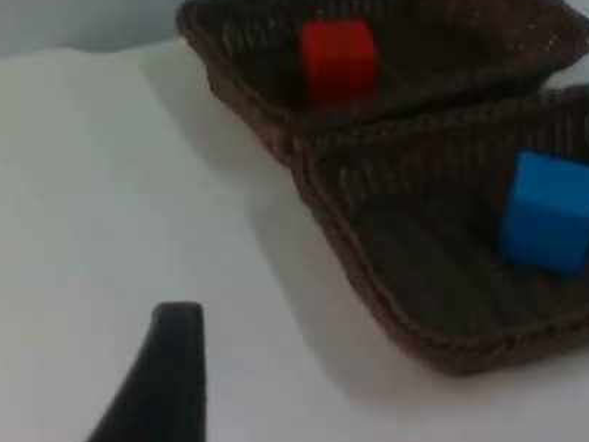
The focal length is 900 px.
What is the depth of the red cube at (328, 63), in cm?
66.9
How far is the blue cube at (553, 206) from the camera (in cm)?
56.5
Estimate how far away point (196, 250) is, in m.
0.610
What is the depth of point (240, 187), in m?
0.660
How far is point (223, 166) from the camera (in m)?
0.680
